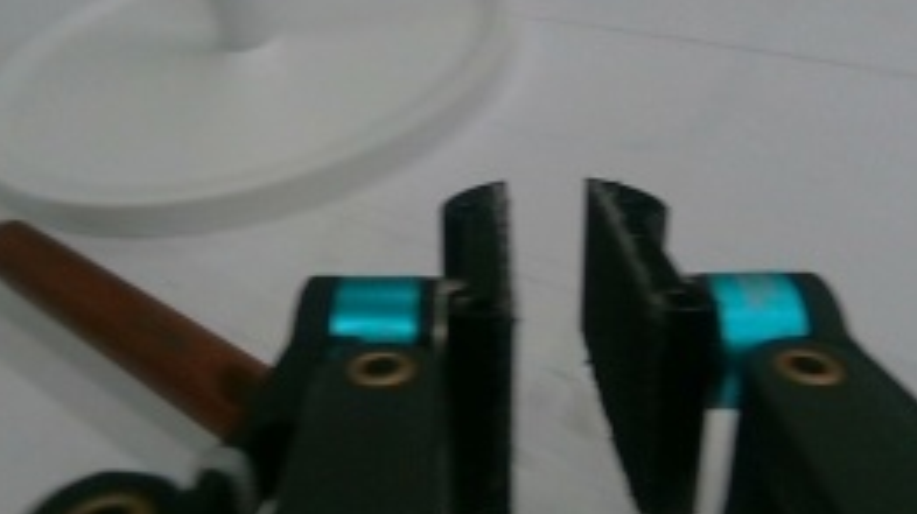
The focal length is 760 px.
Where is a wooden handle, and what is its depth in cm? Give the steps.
Location: (187, 365)
Endpoints: (100, 348), (136, 288)
Size in the image = √((136 - 100)² + (348 - 288)²) = 70 px
Physical size ≈ 1.6 cm
Distance from the camera = focal length · physical size / size in the image = 760 · 1.6 / 70 = 17.4 cm
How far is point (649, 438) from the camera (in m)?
0.078
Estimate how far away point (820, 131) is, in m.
0.232
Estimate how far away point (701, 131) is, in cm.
23.9
